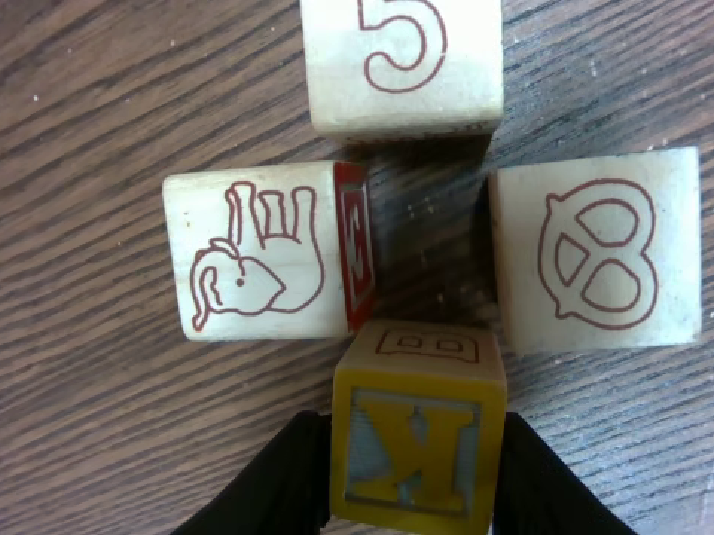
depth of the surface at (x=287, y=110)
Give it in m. 0.108 m
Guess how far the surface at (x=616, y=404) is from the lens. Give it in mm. 102 mm
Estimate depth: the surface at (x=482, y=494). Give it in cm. 8.1 cm
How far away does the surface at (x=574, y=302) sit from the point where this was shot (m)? 0.072 m
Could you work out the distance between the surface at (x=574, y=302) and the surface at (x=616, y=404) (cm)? 4.6 cm
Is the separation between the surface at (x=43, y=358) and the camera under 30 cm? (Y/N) Y
